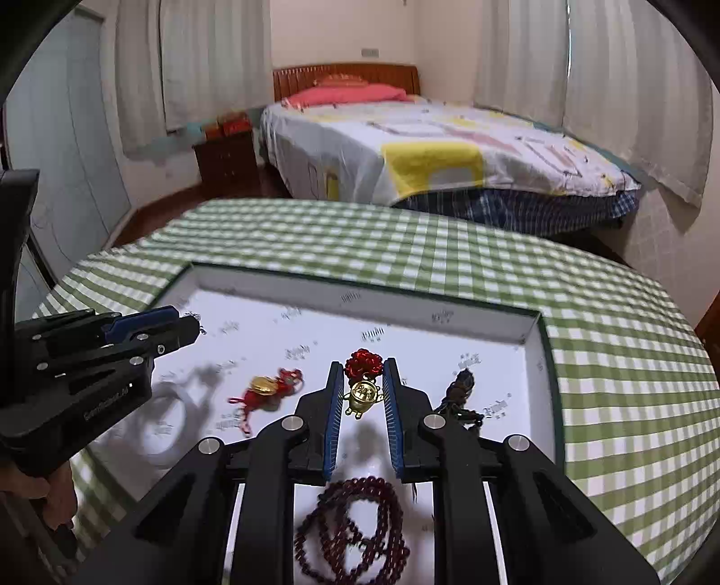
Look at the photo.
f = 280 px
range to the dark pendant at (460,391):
166 millimeters
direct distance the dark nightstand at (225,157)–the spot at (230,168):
100 millimeters
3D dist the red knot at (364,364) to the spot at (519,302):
198 millimeters
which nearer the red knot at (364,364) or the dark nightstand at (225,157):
the red knot
